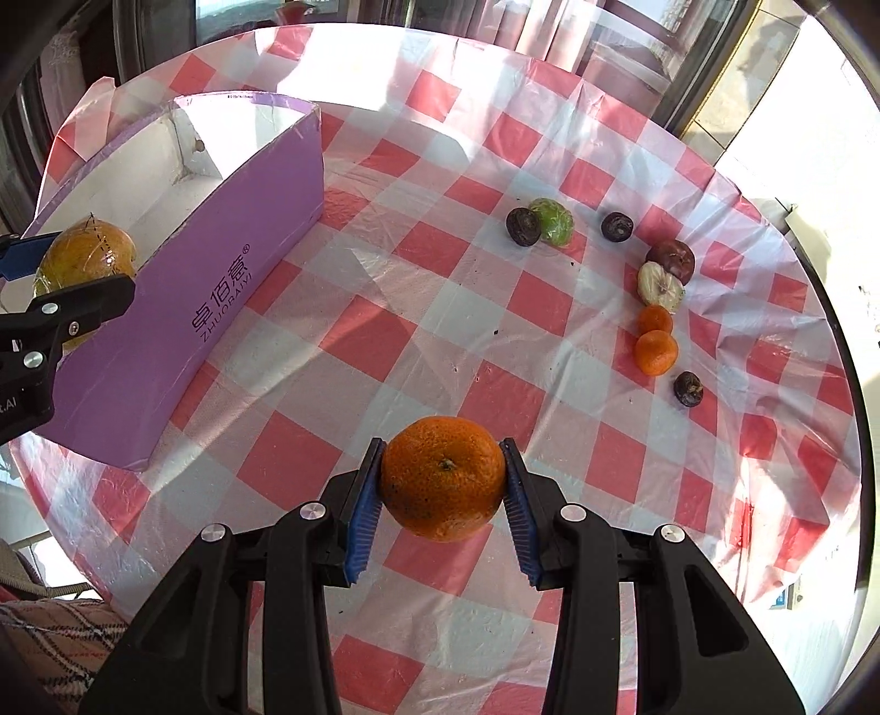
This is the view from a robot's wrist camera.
The large orange seen at (441,485) is roughly 3.8 cm across.
From the viewpoint of this photo, the large orange seen at (441,485) is 9.0 cm away.
The scene depth at the green fruit seen at (557,221) is 32.4 cm.
